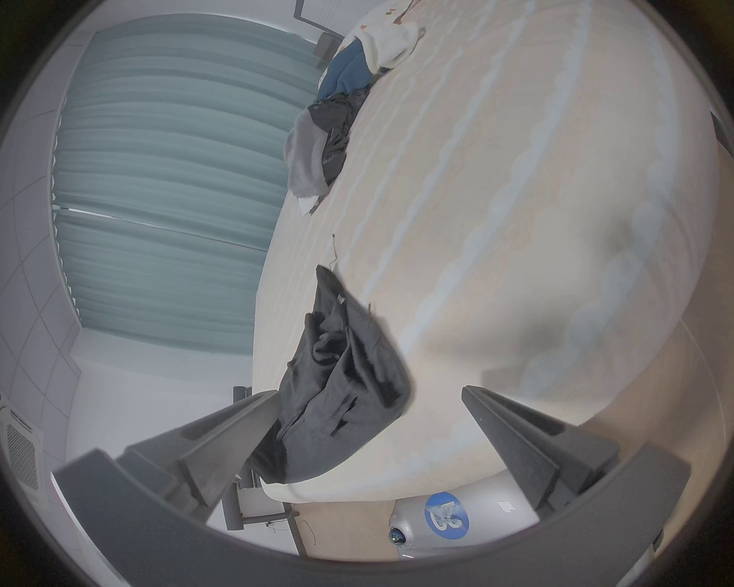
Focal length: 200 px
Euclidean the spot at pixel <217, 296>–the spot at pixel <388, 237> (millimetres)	2216
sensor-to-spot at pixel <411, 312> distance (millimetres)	152
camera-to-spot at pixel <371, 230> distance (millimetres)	222
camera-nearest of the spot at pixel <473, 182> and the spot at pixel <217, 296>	spot at pixel <473, 182>
